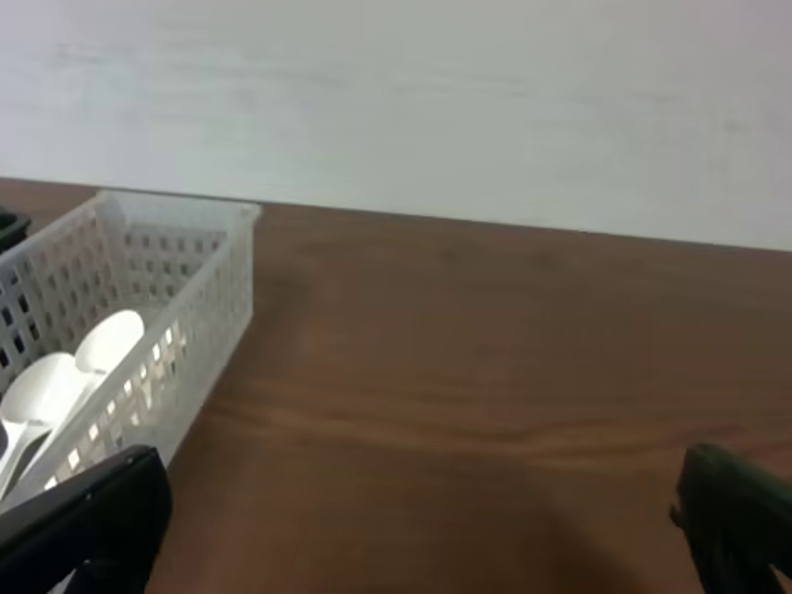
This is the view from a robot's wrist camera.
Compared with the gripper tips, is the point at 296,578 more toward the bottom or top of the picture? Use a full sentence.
The point at 296,578 is closer to the bottom edge than the gripper tips.
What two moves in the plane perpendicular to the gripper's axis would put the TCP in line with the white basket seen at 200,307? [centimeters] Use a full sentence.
The sideways and vertical offset from the gripper's axis to the white basket seen at 200,307 is 12.1 cm left and 6.6 cm down.
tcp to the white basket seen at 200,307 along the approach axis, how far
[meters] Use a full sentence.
Projected onto the approach axis, the distance from the fingertips to the white basket seen at 200,307 comes to 0.202 m.
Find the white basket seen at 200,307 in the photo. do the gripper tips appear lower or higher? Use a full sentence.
In the photo, the gripper tips appear lower than the white basket seen at 200,307.
